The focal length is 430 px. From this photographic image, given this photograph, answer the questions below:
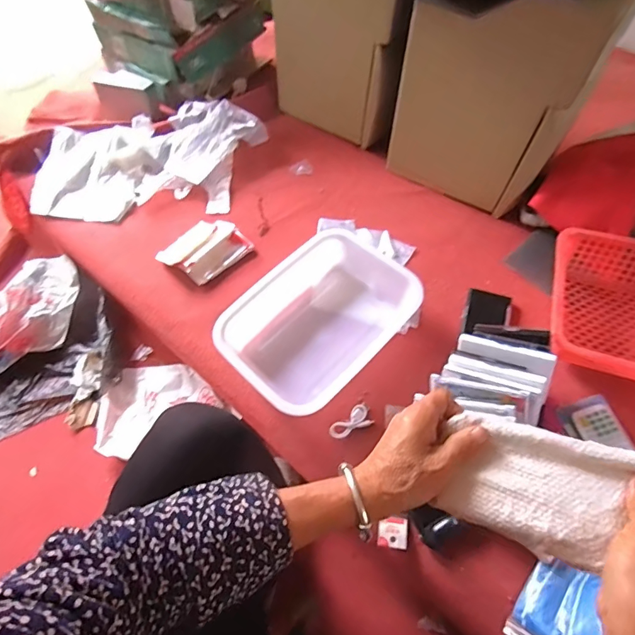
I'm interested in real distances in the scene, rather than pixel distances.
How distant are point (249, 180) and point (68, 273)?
1.482ft

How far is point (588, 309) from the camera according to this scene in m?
0.693

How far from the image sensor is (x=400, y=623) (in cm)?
65.1

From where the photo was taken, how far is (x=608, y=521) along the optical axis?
294 millimetres

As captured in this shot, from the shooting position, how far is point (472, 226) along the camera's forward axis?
31.94 inches

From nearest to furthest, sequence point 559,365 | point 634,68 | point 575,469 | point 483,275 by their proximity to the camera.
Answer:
1. point 575,469
2. point 559,365
3. point 483,275
4. point 634,68

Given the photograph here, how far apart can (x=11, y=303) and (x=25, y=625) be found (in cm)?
86.2

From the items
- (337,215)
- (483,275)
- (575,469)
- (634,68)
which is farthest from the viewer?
(634,68)

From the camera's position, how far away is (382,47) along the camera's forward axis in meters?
0.742

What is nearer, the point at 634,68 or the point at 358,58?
the point at 358,58

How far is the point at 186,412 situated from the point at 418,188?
26.63 inches

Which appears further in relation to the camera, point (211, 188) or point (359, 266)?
point (211, 188)

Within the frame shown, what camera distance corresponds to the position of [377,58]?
760 millimetres

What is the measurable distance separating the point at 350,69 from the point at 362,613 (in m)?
0.941

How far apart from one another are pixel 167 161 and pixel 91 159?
0.561ft

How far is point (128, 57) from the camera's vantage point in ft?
3.476

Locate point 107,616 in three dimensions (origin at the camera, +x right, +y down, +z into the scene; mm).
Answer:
(-122, 174, 249)

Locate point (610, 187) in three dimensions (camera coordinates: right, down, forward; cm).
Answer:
(44.6, -19.8, 65.3)

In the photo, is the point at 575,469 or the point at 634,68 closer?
the point at 575,469

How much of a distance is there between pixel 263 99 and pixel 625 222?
2.619 ft

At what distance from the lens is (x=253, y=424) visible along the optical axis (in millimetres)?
676

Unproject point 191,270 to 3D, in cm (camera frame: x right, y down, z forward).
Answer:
(-22.5, -8.4, 76.7)

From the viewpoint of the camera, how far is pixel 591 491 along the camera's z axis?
12.11 inches
